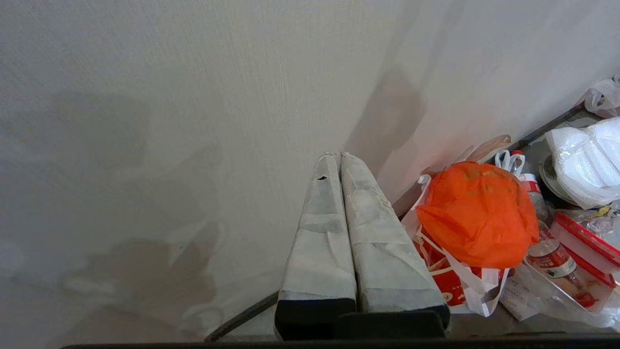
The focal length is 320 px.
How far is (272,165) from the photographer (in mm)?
336

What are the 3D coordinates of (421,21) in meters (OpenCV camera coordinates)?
(0.103, -0.147, 0.290)

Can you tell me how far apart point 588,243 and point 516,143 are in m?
0.312

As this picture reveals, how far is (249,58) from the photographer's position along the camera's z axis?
0.741 ft

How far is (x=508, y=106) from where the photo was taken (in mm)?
613

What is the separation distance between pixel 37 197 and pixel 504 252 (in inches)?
23.06

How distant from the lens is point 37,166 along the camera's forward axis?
204 millimetres

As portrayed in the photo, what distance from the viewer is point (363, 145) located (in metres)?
0.407

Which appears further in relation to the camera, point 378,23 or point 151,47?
point 378,23

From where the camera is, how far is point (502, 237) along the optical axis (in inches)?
19.62

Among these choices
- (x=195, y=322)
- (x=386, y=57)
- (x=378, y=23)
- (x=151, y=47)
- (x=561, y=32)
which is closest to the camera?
(x=151, y=47)

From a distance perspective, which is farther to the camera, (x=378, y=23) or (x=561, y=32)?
(x=561, y=32)

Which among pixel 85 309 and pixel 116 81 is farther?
pixel 85 309

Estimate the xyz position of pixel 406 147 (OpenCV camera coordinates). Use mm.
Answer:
(148, -50, 483)

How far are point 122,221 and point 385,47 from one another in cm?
28.5

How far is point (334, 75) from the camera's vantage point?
0.284 m

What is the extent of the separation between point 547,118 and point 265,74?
955 millimetres

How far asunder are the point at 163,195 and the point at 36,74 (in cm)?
13.8

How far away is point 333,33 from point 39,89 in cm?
19.3

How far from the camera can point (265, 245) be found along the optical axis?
0.483 m

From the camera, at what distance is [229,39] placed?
0.207 m

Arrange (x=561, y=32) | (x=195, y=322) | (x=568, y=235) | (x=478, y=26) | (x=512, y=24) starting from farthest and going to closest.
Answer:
(x=568, y=235)
(x=195, y=322)
(x=561, y=32)
(x=512, y=24)
(x=478, y=26)

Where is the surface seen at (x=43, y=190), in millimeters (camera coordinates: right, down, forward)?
(-185, 7, 219)
